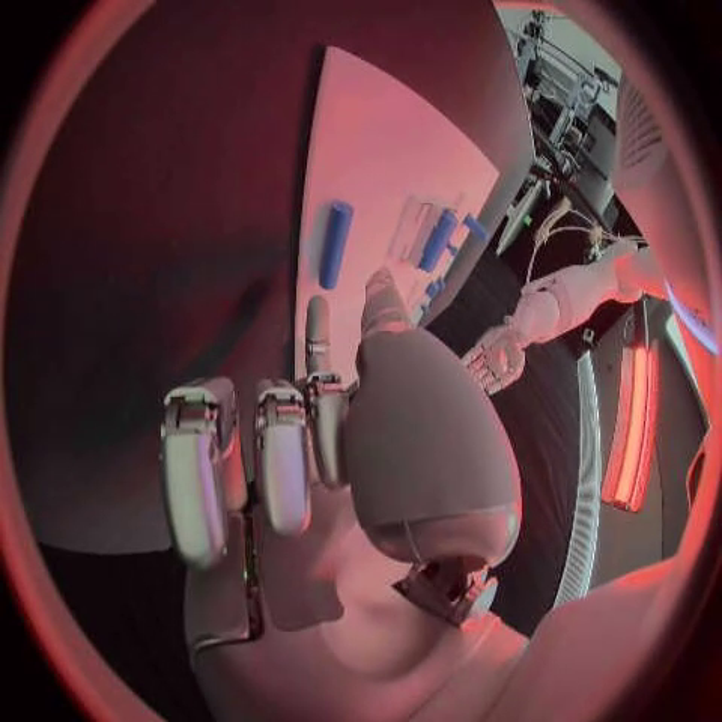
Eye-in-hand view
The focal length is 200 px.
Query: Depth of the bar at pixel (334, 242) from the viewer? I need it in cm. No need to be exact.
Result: 12 cm
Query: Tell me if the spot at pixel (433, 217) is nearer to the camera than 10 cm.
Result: no
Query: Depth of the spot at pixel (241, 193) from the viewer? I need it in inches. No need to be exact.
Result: 3 in
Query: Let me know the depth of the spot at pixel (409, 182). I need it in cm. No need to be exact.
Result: 15 cm
